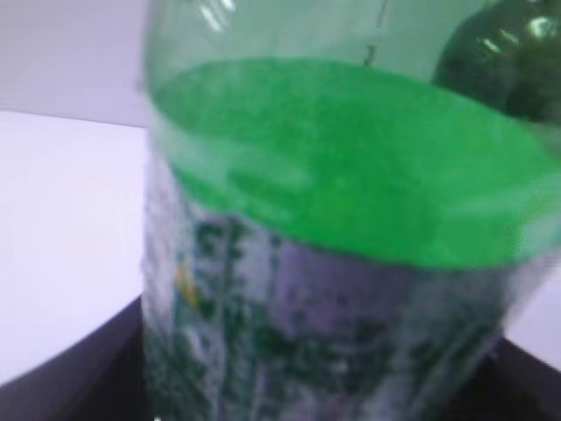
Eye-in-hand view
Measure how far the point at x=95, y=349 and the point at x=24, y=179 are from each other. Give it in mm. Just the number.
248
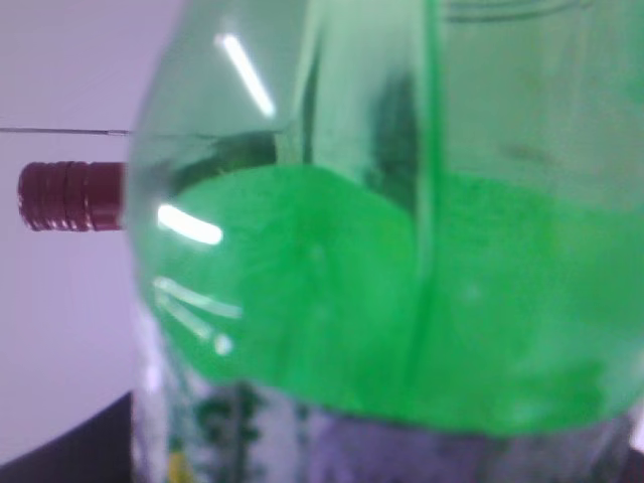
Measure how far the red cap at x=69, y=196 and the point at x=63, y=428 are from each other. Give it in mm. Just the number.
371
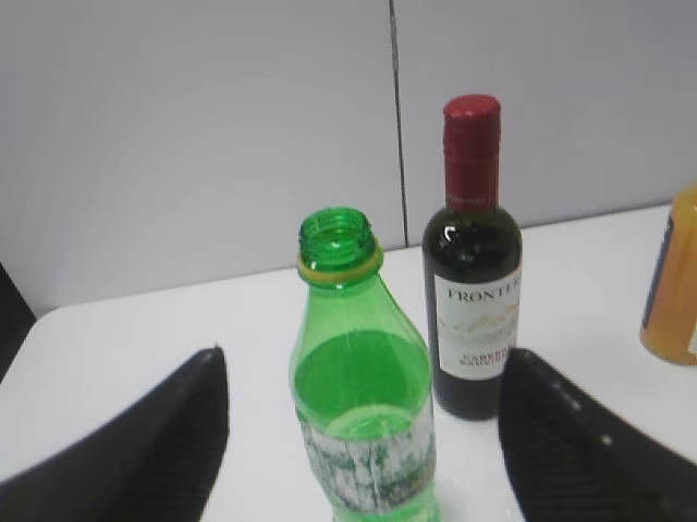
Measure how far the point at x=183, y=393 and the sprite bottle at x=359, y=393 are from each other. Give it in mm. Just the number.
130
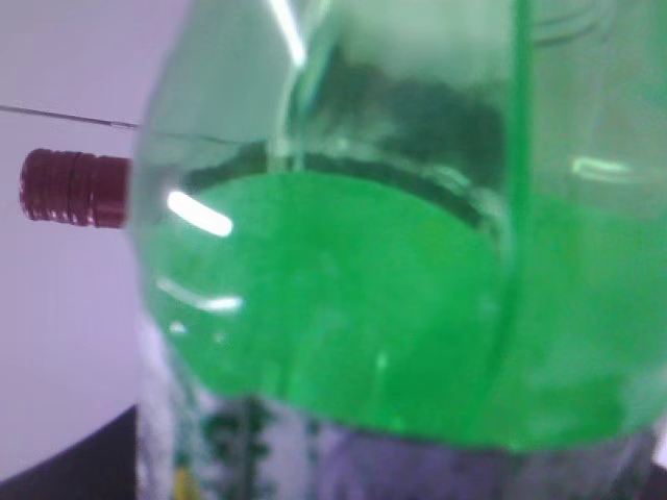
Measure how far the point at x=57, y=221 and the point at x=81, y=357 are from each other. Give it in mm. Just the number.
299
